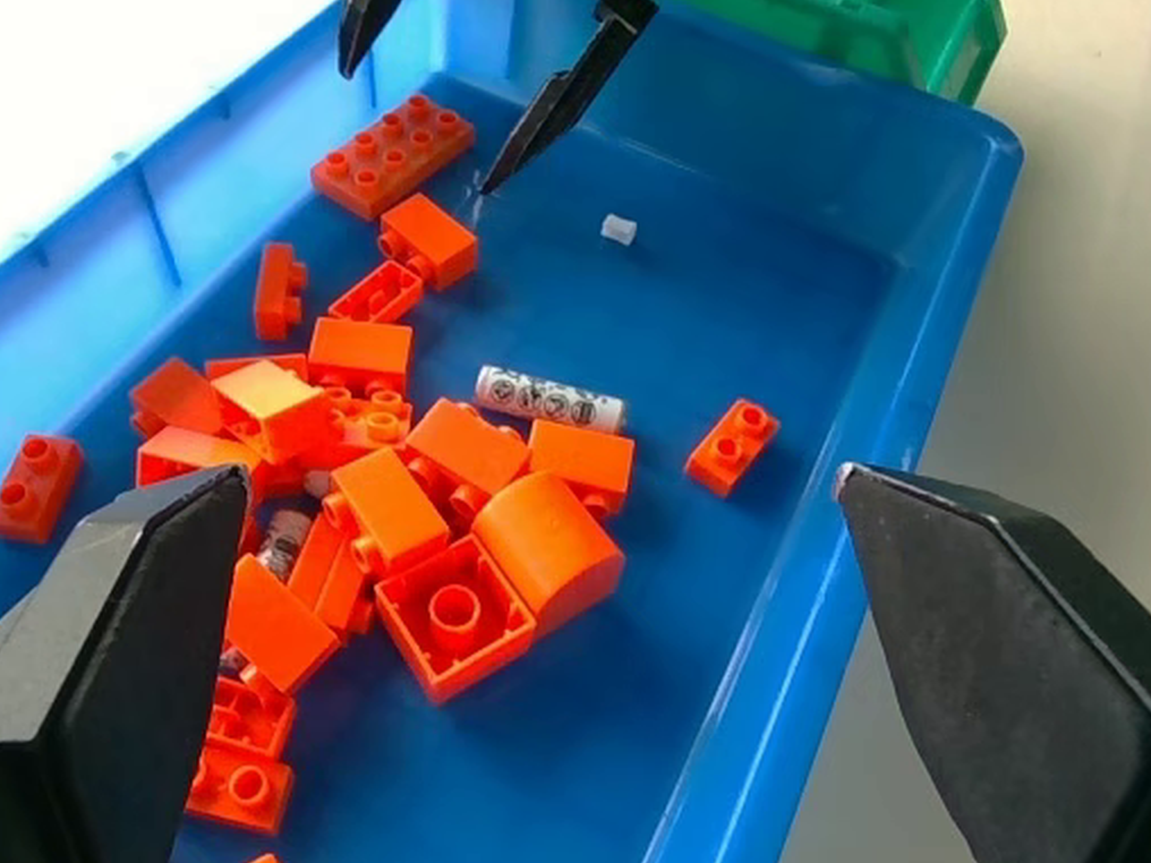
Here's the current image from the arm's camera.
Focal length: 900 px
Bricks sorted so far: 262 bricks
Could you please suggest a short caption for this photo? Toy bricks in a blue bin
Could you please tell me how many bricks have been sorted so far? 262 bricks
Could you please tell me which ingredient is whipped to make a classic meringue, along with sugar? Egg whites
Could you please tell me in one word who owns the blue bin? Unknown
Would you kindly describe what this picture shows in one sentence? Orange-red toy bricks, a white printed cylinder and a small white piece lie in a blue plastic bin, with dark gripper fingers reaching in at the edges.
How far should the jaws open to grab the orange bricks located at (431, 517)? 2 cm
